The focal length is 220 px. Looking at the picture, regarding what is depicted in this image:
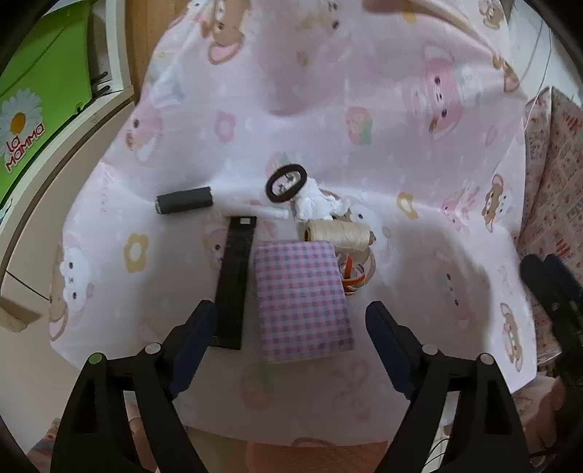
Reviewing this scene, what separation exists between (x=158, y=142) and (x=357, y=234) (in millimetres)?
164

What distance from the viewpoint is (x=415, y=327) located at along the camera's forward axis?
0.149 metres

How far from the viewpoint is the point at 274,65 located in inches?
5.13

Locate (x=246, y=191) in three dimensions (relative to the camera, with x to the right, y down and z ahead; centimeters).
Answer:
(-3.8, -4.5, 19.1)

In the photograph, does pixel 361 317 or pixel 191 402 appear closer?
pixel 191 402

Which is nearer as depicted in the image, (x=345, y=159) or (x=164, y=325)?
(x=164, y=325)

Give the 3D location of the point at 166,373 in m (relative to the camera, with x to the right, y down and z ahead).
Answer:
(-0.044, 0.047, 0.061)

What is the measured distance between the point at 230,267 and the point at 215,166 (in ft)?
0.293

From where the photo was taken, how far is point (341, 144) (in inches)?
6.82

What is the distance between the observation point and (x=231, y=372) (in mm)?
118

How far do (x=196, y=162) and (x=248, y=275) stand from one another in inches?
3.98

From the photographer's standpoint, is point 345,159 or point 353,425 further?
point 345,159

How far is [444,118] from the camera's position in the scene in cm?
13.1

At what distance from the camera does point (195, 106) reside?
130mm

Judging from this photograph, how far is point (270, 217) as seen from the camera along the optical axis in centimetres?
18.1

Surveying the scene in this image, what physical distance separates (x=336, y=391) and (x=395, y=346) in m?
0.070

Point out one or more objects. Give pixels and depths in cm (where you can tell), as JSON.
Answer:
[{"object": "pinkish container", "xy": [316, 455]}, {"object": "pink cartoon-print cloth", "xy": [327, 91], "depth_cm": 14.5}, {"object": "crumpled white tissue", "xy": [315, 204], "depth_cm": 17.6}, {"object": "cream thread spool", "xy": [336, 235]}, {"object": "black ring", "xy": [286, 183]}, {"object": "black strap", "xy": [235, 280], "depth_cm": 14.8}]

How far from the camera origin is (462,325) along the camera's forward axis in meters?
0.154
